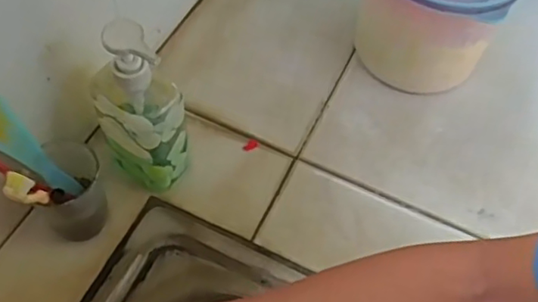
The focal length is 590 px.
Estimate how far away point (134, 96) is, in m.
0.517
